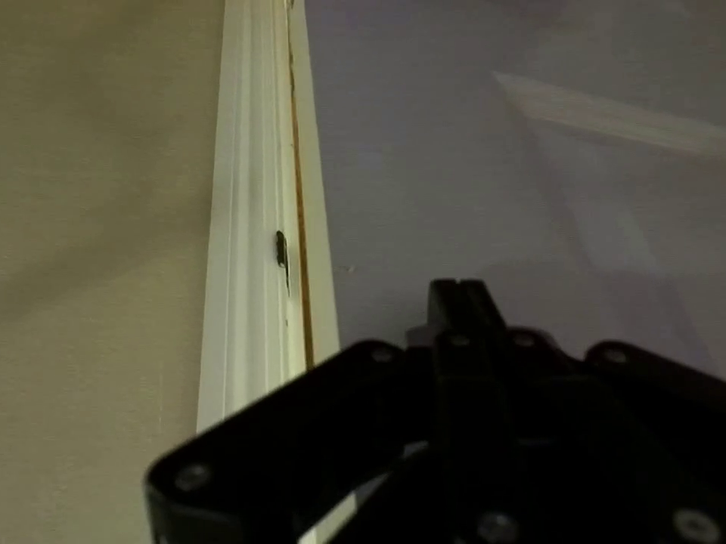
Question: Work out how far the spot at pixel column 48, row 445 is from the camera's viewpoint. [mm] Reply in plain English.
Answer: Measured from the camera, the spot at pixel column 48, row 445 is 434 mm away.

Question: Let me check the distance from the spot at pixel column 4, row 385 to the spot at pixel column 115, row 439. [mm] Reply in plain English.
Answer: A string stretched from the spot at pixel column 4, row 385 to the spot at pixel column 115, row 439 would measure 103 mm.

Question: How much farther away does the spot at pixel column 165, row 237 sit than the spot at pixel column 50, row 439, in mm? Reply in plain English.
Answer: The front-to-back separation from the spot at pixel column 50, row 439 back to the spot at pixel column 165, row 237 is 125 mm.

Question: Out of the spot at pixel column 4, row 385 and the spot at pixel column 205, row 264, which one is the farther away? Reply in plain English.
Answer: Comparing how far the spot at pixel column 4, row 385 and the spot at pixel column 205, row 264 are from the camera, the farther is the spot at pixel column 205, row 264.

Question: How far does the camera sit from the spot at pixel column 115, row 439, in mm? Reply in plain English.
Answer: From the lens, the spot at pixel column 115, row 439 is about 444 mm away.

